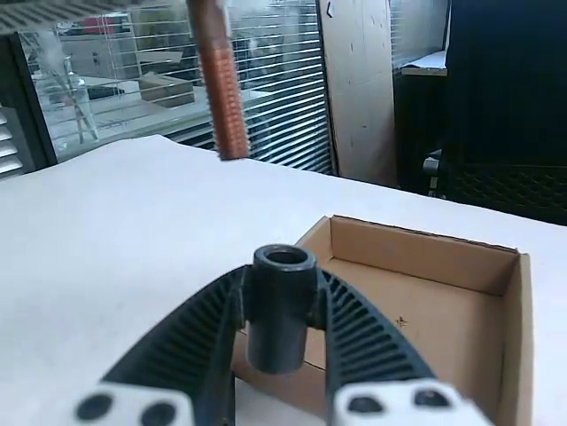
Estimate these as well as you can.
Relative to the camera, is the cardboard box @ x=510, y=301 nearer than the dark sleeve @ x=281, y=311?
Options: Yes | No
No

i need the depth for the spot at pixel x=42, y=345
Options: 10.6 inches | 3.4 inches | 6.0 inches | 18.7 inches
10.6 inches

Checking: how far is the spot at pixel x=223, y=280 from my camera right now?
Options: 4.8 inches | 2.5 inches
4.8 inches

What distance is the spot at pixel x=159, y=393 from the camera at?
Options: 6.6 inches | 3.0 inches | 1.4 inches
3.0 inches

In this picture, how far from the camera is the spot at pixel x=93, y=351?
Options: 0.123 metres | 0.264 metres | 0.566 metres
0.264 metres

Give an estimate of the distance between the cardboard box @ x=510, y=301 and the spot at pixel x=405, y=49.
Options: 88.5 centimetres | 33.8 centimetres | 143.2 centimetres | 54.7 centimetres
143.2 centimetres

